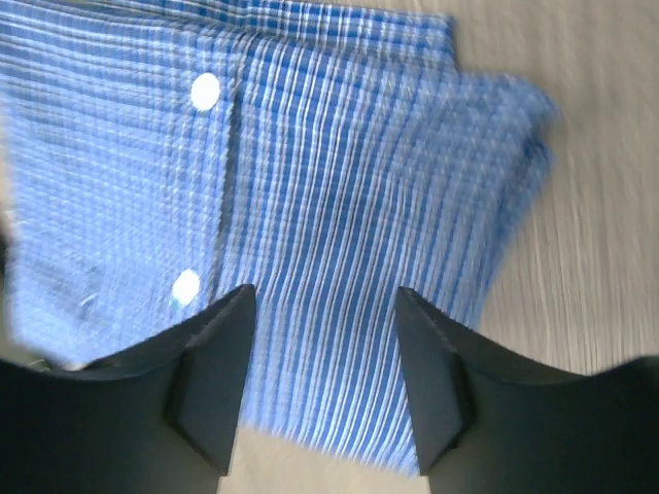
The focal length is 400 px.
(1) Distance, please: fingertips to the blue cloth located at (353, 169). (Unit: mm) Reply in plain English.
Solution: Straight-line range from the fingertips to the blue cloth located at (353, 169): 54 millimeters.
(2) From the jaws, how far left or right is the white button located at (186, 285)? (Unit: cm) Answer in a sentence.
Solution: Centering the tool tip on the white button located at (186, 285) calls for a sideways translation of 6.5 centimeters left.
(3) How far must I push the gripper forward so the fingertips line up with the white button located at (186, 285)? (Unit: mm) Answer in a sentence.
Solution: The along-axis distance from the fingertips to the white button located at (186, 285) works out to 26 millimeters.
